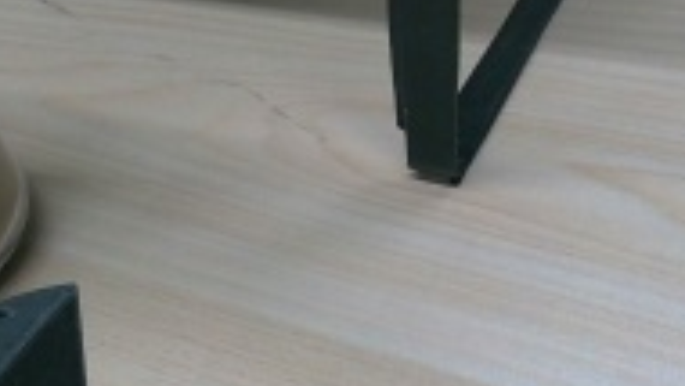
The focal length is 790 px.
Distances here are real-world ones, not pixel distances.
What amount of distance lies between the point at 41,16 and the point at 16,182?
7.4cm

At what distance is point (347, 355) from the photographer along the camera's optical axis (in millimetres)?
94

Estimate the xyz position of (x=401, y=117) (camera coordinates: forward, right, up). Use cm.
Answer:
(11.2, 0.8, 1.0)

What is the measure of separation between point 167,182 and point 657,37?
0.292 ft

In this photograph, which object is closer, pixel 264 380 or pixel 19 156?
pixel 264 380

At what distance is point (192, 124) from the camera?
5.36 inches

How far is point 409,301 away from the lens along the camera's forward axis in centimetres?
10.0

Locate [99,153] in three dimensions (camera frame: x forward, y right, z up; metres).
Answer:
(0.132, -0.041, 0.007)

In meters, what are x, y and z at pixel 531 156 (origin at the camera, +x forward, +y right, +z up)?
(0.120, 0.028, 0.005)

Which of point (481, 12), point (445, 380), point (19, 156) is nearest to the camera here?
point (445, 380)

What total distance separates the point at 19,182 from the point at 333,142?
0.048 m

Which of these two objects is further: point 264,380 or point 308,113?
point 308,113

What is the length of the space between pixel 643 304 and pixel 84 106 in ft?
0.331

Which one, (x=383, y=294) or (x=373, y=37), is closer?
(x=383, y=294)

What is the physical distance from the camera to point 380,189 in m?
0.118

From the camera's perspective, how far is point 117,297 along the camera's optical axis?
105 millimetres

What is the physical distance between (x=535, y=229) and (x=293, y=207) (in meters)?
0.035

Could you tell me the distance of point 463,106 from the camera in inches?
5.09

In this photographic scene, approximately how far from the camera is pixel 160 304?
103mm

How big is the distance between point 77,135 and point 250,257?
48mm

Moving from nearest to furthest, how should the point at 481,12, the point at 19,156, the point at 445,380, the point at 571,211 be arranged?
1. the point at 445,380
2. the point at 571,211
3. the point at 19,156
4. the point at 481,12

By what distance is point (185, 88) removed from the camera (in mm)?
145

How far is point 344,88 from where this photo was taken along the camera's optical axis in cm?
14.0
